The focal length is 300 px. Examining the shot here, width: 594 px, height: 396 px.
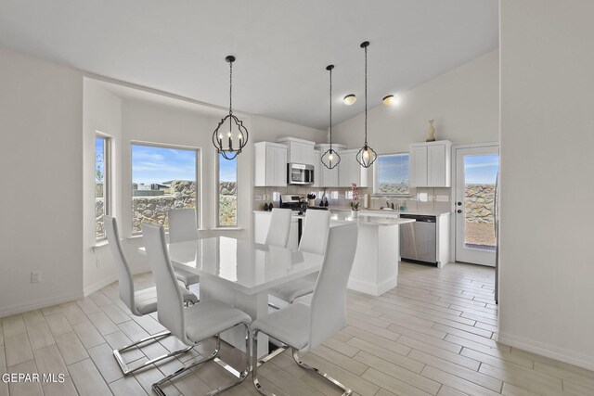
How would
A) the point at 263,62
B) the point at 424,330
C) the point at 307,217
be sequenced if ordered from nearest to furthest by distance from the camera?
the point at 424,330 → the point at 307,217 → the point at 263,62

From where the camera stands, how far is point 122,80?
3779 mm

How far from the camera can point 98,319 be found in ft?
9.76

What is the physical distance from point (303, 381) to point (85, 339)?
6.31 feet

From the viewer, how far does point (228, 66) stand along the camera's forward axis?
12.8ft

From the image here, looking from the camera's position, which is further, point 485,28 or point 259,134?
point 259,134

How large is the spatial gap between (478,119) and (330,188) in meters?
3.21

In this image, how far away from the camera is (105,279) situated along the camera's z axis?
13.3 ft

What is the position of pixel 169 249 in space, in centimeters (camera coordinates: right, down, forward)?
(-121, 48, 286)

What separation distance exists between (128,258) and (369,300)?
3.55 meters

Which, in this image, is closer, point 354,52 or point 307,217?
point 307,217

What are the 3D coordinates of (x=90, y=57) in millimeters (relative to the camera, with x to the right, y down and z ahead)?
(-2236, -1527, 3260)

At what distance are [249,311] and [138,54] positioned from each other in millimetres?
3000

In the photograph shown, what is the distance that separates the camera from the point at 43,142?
323cm

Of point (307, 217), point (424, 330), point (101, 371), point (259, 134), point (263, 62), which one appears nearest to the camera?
point (101, 371)

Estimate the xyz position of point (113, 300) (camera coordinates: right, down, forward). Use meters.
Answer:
(-2.13, 1.19, 3.51)

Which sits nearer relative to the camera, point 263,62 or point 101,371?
point 101,371

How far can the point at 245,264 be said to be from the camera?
226 centimetres

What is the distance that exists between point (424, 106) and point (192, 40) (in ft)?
13.8

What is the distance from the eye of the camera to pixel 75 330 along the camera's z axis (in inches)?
108

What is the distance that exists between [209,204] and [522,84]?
466 cm

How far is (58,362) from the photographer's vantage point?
225cm

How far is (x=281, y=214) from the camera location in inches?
138
